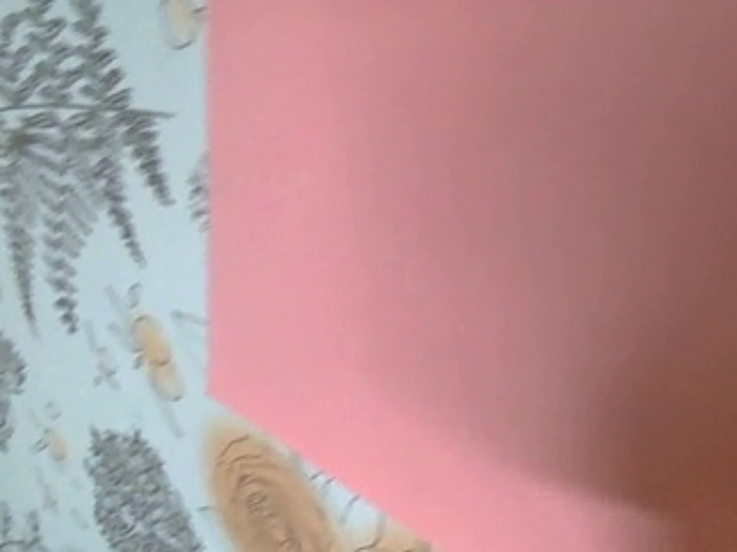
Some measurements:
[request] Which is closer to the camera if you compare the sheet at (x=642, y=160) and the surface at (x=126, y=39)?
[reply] The sheet at (x=642, y=160) is closer.
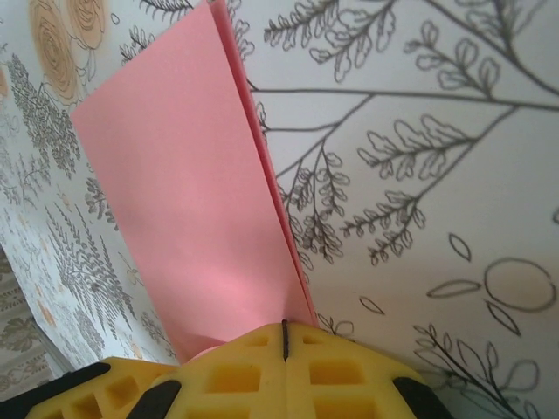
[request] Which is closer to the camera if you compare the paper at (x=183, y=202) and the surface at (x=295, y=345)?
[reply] The surface at (x=295, y=345) is closer.
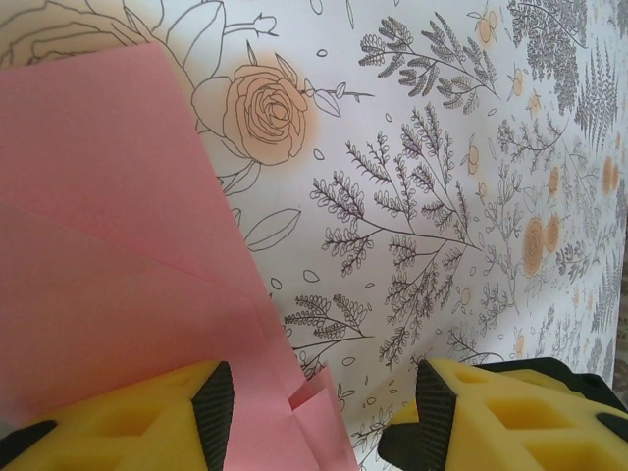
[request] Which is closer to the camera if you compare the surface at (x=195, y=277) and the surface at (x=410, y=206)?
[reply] The surface at (x=195, y=277) is closer.
